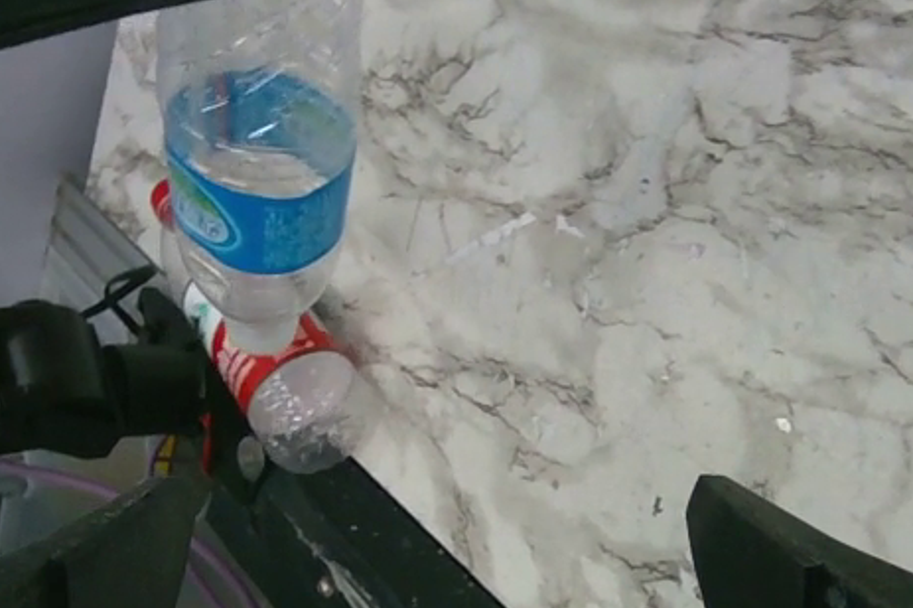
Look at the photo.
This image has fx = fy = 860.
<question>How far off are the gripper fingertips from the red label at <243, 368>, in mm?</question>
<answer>I'd put it at 330 mm.</answer>
